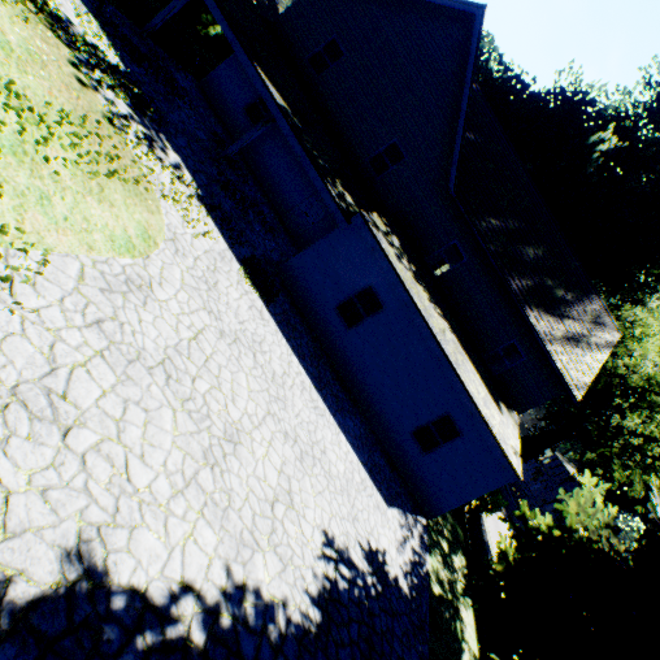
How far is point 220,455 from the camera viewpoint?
6.60 metres

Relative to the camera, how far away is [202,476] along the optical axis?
6.01 metres

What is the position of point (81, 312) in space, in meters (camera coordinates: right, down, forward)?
(-3.30, -0.22, 5.80)

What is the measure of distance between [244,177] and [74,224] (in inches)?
461

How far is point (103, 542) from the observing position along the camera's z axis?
4.32 meters

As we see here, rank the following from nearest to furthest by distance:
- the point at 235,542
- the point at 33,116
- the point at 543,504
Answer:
the point at 235,542
the point at 33,116
the point at 543,504

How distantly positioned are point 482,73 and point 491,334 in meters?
21.5

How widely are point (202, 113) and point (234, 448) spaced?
14803 millimetres

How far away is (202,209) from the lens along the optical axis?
37.7 ft

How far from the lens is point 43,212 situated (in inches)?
247

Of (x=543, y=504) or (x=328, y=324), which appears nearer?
(x=328, y=324)

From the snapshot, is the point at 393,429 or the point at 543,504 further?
the point at 543,504

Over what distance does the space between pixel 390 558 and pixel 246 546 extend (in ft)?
17.3

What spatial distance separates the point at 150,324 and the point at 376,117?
15005 millimetres

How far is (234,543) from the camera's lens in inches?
229

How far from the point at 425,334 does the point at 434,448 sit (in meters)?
3.96

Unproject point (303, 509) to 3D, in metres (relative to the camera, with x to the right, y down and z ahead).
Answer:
(-0.48, 3.39, 7.75)

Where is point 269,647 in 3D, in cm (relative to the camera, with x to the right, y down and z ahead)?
(-77, 413, 532)

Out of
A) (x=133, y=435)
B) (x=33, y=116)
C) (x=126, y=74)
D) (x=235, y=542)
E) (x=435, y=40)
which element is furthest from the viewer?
(x=435, y=40)

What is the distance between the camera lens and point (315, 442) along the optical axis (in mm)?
9713

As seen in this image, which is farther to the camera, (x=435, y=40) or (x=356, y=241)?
(x=435, y=40)

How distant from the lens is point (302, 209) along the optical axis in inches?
753

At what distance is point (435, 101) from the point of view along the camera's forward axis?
1731 cm
